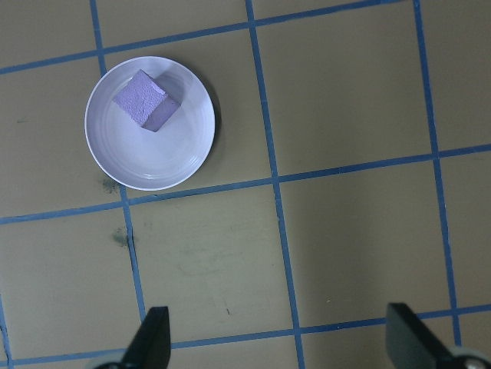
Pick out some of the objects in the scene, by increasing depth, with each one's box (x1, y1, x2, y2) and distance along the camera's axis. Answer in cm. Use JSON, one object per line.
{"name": "purple block", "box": [114, 70, 180, 132], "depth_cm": 48.5}
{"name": "white plate", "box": [85, 56, 215, 191], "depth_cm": 55.2}

